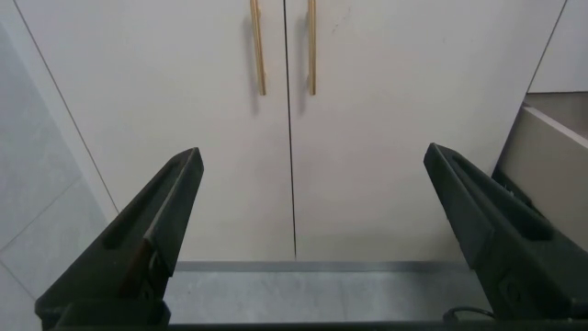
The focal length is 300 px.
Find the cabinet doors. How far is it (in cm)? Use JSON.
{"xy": [294, 119], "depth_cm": 51.8}
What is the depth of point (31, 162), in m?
0.47
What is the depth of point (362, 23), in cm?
42.7
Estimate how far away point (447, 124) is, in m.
0.53
